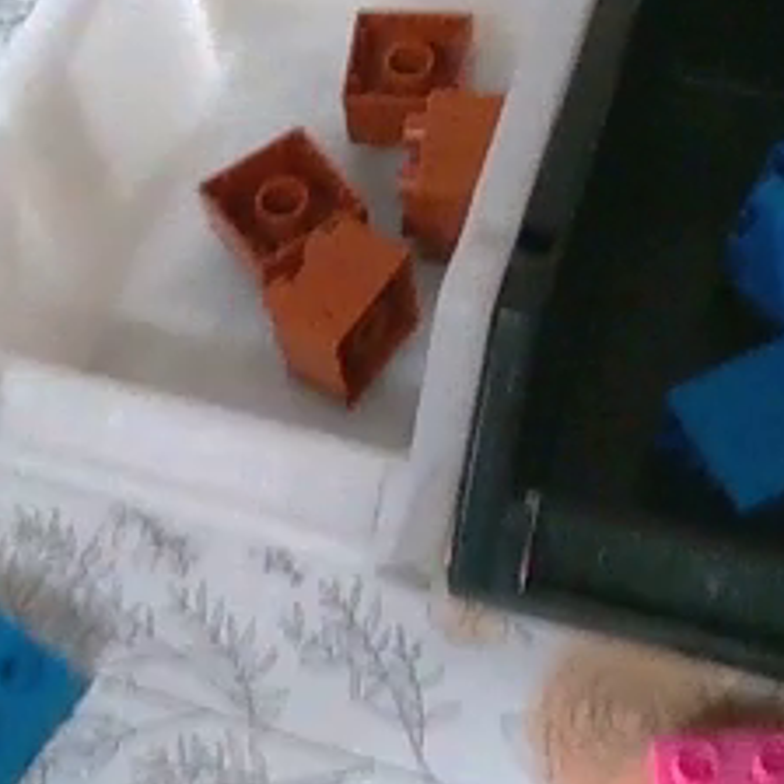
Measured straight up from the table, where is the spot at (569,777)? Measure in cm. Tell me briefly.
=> The spot at (569,777) is 0.0 centimetres above the table.
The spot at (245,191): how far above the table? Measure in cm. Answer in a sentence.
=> Relative to the table, the height of the spot at (245,191) is 2.1 centimetres.
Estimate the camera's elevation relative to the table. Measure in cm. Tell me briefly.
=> The lens's height over the table is 30.1 centimetres.
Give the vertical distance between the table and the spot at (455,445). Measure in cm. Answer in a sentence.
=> Relative to the table, the height of the spot at (455,445) is 5.6 centimetres.
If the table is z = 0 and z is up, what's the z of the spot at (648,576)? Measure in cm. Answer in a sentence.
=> Relative to the table, the height of the spot at (648,576) is 3.9 centimetres.
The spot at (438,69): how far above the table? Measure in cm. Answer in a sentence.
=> Measured up from the table, the spot at (438,69) is at 2.2 centimetres.
